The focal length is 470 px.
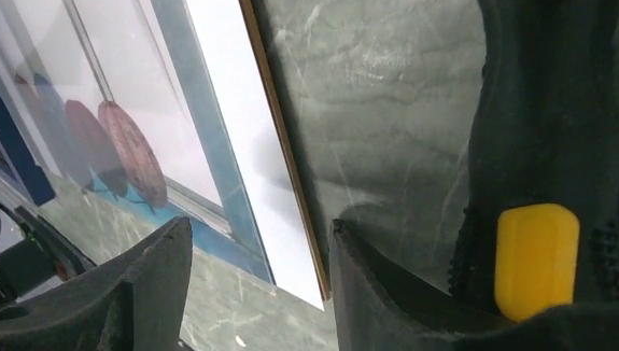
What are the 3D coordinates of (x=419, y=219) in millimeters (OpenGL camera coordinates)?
(29, -12, -127)

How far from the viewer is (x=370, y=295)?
0.280 ft

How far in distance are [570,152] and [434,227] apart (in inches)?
2.22

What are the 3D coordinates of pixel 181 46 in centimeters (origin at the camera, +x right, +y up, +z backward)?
(-4.3, 4.3, -15.2)

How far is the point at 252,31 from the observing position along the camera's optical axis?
0.128m

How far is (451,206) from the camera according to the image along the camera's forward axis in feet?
0.386

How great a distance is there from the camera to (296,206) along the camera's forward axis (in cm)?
15.4

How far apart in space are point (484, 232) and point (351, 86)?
52 mm

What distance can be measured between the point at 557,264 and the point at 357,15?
0.213 feet

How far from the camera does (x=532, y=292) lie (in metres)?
0.080

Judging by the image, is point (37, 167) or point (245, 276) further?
point (37, 167)

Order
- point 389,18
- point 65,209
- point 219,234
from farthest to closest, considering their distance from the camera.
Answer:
point 65,209
point 219,234
point 389,18

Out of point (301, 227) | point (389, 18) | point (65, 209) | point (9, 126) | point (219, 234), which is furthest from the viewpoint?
point (65, 209)

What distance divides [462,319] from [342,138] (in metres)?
0.067

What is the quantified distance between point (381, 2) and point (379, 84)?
1.9 centimetres

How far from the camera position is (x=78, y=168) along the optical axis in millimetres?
315

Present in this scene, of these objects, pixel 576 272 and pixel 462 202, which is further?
pixel 462 202

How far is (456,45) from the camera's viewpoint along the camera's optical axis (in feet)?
0.312

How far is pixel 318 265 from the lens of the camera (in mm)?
167

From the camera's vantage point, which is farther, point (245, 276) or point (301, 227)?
point (245, 276)

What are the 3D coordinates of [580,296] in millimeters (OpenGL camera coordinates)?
(44, -20, -79)

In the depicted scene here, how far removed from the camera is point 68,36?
210mm

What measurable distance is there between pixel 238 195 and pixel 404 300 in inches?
4.10
